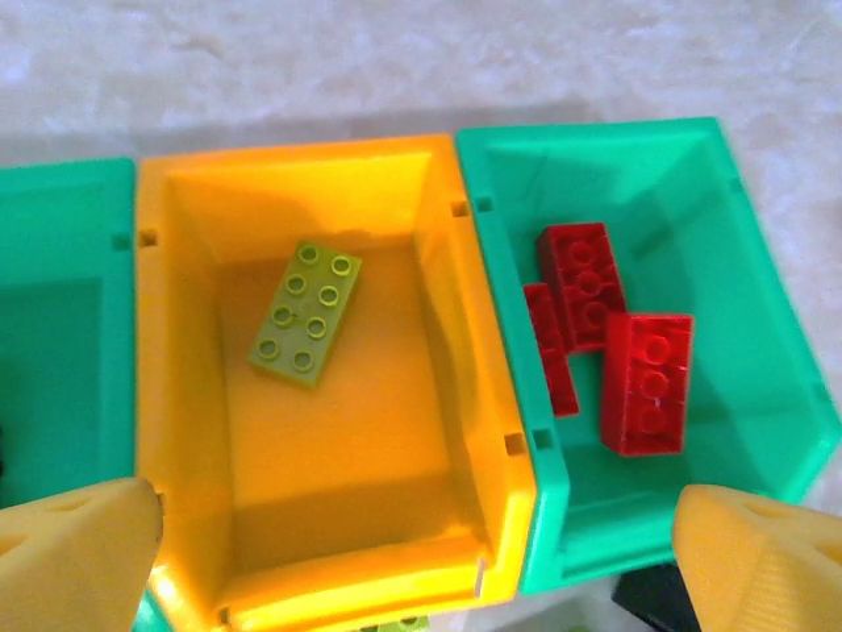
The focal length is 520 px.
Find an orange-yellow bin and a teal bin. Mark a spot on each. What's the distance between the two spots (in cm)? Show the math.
Orange-yellow bin: pixel (366, 499), depth: about 23.2 cm
Teal bin: pixel (662, 183), depth: about 25.1 cm
Offset across the image: about 20.5 cm
Depth offset = 25.1 - 23.2 = 1.9 cm
Straight-line distance = sqrt(offset across the image^2 + depth offset^2) = sqrt(20.5^2 + 1.9^2) = 20.6 cm
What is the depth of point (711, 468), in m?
0.243
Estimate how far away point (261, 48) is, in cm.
30.3
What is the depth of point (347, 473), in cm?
23.5
